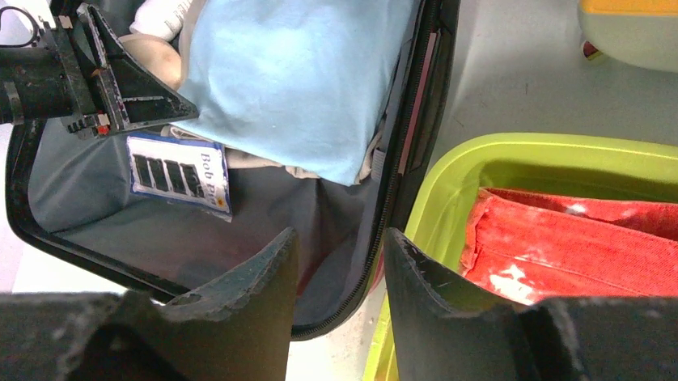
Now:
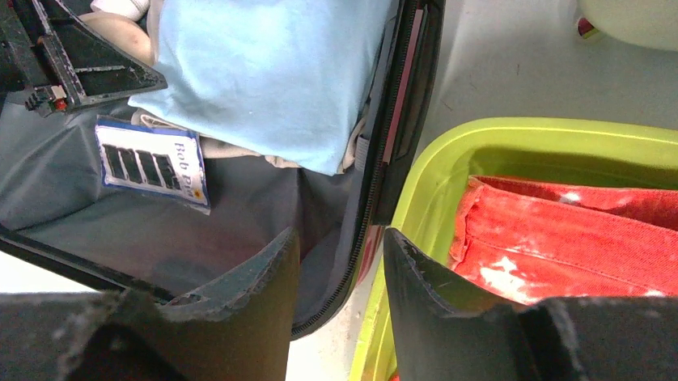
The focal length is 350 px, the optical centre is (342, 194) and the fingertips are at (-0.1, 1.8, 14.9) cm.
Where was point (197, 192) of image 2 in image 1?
[220, 201]
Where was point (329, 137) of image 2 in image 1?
[347, 149]
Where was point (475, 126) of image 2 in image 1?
[485, 140]
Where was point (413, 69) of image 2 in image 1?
[426, 88]
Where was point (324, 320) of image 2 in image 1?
[336, 323]
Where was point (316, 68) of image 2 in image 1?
[335, 85]
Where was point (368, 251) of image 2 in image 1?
[383, 257]
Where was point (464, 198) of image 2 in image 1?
[474, 208]
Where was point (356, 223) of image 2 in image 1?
[372, 229]
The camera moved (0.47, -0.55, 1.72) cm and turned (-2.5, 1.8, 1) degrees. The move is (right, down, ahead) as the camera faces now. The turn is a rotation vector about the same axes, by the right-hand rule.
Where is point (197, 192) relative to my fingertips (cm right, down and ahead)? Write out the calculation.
In image 1: (220, 201)
Lens distortion: small
Corrected for the turn = (220, 201) rotated by (2.5, -1.8, -1) degrees = (208, 188)
Shift in x = 208 - 197 = 11 px
Pixels from centre = 208 - 342 = -134 px
Depth = (focal length · move right - pixels from centre · move ahead) / shift = (350 · 0.47 - (-134) · 1.72) / 11 = (164.5 - (-230.48)) / 11 = 394.98 / 11 = 35.9 cm
Right of the camera = (x - centre x) · depth / focal length = (197 - 342) · 35.9 / 350 = -14.9 cm
Down from the camera = (y - centre y) · depth / focal length = (192 - 194) · 35.9 / 350 = -0.2 cm
Offset = (right, down, depth) - fingertips = (-14.9, -0.2, 35.9) - (-0.1, 1.8, 14.9) = (-14.8, -2.0, 21.0) cm
Between the fingers? no
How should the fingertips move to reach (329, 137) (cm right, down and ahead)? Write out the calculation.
In image 1: (347, 149)
Lens distortion: small
Corrected for the turn = (347, 149) rotated by (2.5, -1.8, -1) degrees = (335, 133)
Shift in x = 335 - 329 = 6 px, too small to triangulate
Depth by eye ≈ 27.5 cm
Right of the camera = (x - centre x) · depth / focal length = (329 - 342) · 27.5 / 350 = -1.0 cm
Down from the camera = (y - centre y) · depth / focal length = (137 - 194) · 27.5 / 350 = -4.5 cm
Offset = (right, down, depth) - fingertips = (-1.0, -4.5, 27.5) - (-0.1, 1.8, 14.9) = (-0.9, -6.3, 12.6) cm
Between the fingers? no
